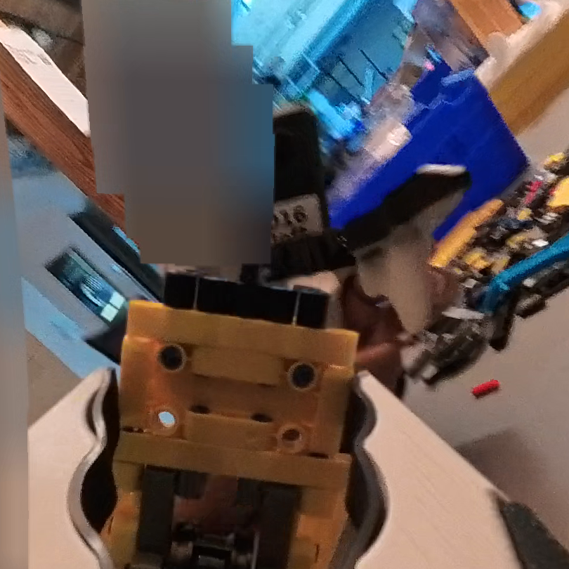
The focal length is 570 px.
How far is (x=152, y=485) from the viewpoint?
0.128 metres

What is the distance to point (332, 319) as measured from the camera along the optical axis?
290 millimetres

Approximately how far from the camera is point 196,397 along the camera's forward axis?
13.5 cm

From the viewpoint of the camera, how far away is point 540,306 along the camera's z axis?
352 mm

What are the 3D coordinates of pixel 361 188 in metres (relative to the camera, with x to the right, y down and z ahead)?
(0.075, -0.086, 0.631)

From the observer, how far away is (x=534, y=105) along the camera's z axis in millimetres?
794

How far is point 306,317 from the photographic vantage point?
0.139 meters

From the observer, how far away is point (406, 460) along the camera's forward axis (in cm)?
9.8

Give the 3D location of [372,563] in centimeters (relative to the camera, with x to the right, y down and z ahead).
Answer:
(1.3, 4.0, 7.4)

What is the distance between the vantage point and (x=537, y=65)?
793 mm

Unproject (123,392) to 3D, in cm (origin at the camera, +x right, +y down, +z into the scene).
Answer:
(-3.9, 2.7, 13.1)

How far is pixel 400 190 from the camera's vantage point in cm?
24.4
